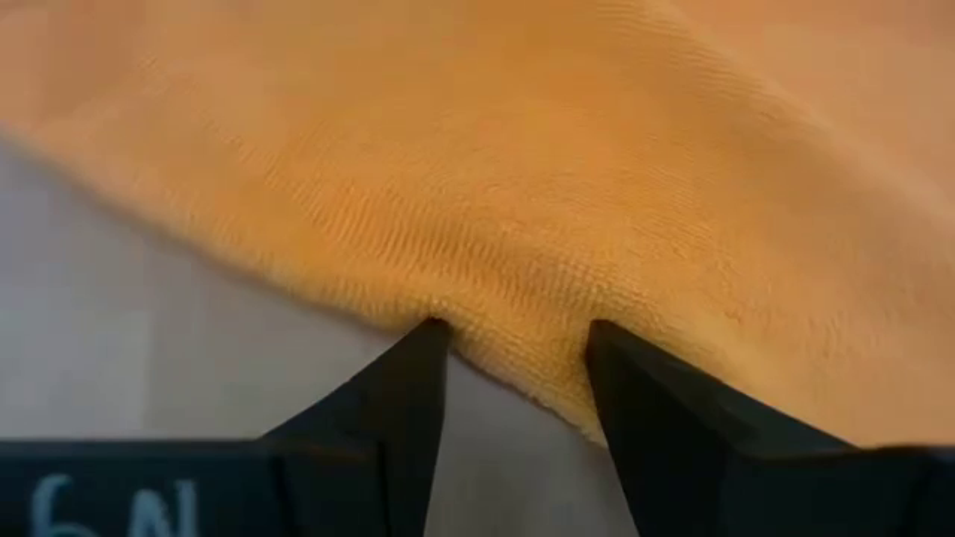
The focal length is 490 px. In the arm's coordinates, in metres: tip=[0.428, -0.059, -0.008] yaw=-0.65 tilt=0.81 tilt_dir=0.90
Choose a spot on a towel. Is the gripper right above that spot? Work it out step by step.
Towel: pixel (523, 169)
Spot straight below the gripper: (524, 352)
Gap right in the picture ≈ 0.000 m
Gap up in the picture ≈ 0.044 m
Picture right, in the arm's axes = (cos(yaw), sin(yaw)) = (cos(-0.65), sin(-0.65)) = (0.796, -0.605)
Picture up, in the arm's axes = (-sin(yaw), cos(yaw)) = (0.605, 0.796)
Move = gap right * picture right + gap up * picture up = 0.000 * (0.796, -0.605) + 0.044 * (0.605, 0.796) = (0.027, 0.035) m
Goal = tip + move = (0.428, -0.059) + (0.027, 0.035) = (0.455, -0.024) m
Length of the move = sqrt(0.027^2 + 0.035^2) = 0.044 m
Lined up (within 0.02 m)? 0.044 >= 0.02, so no
